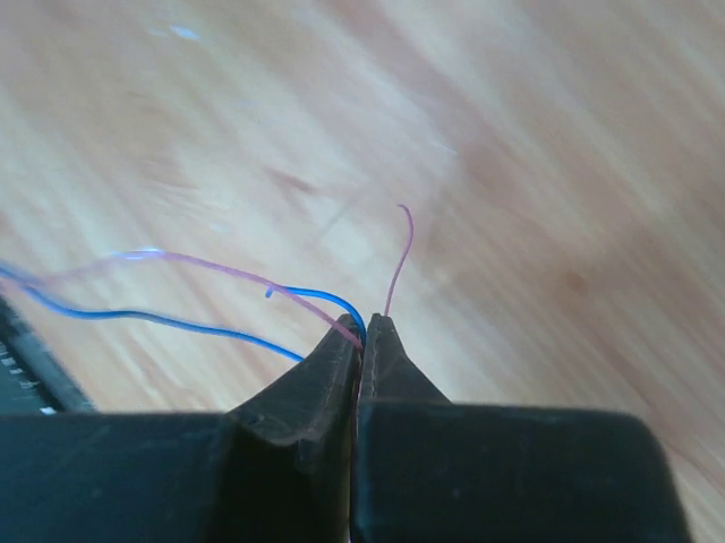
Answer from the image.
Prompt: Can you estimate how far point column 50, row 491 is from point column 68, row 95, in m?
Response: Best guess: 0.248 meters.

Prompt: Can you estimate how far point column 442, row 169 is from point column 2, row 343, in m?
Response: Best guess: 0.314 meters.

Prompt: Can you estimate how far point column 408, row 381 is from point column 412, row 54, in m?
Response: Best guess: 0.114 meters.

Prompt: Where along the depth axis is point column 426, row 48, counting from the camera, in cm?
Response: Looks like 15.6 centimeters.

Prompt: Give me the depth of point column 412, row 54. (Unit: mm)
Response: Close to 158 millimeters.

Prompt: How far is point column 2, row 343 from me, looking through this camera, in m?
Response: The depth is 0.320 meters.

